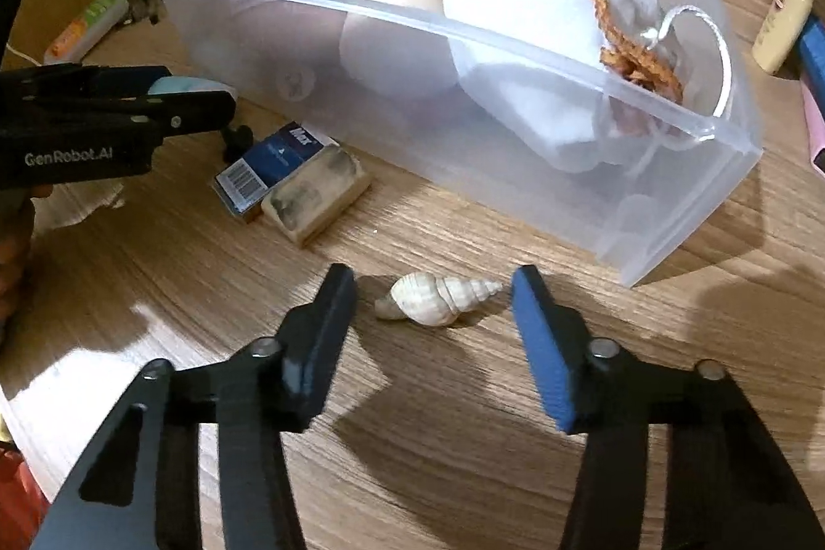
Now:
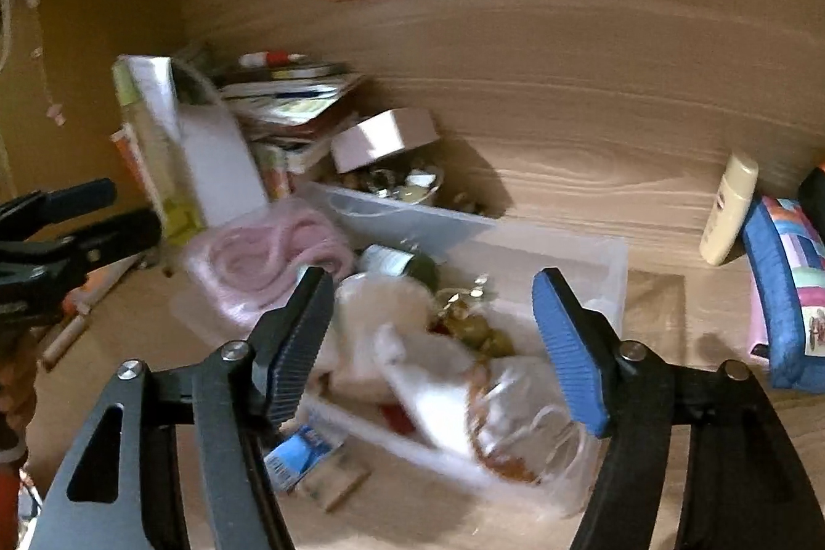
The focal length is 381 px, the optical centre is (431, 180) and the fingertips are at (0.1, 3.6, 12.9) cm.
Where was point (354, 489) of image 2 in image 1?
[345, 211]
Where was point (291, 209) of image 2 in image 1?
out of view
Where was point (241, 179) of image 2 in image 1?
out of view
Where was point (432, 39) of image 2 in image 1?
out of view
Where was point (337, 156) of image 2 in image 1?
out of view
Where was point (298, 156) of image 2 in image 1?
out of view
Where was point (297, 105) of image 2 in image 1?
out of view
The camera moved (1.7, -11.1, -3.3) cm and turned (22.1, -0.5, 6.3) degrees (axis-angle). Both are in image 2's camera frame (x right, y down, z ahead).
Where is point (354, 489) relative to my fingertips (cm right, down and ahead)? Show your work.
Same point in image 1: (345, 211)
Lens distortion: too large to triangulate
Depth by eye: about 16.3 cm
Right of the camera: about -4.4 cm
Down from the camera: about 17.9 cm
Offset = (right, down, depth) - fingertips = (-4.4, 17.9, 16.3) - (0.1, 3.6, 12.9) = (-4.5, 14.3, 3.4) cm
Would the fingertips close on that exact spot? no
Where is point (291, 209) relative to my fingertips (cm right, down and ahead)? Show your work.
Same point in image 1: out of view, so can't triangulate
Depth by eye: about 26.8 cm
Right of the camera: about -10.3 cm
Down from the camera: about 2.1 cm
Offset = (right, down, depth) - fingertips = (-10.3, 2.1, 26.8) - (0.1, 3.6, 12.9) = (-10.4, -1.5, 13.9) cm
Would the fingertips close on that exact spot? no
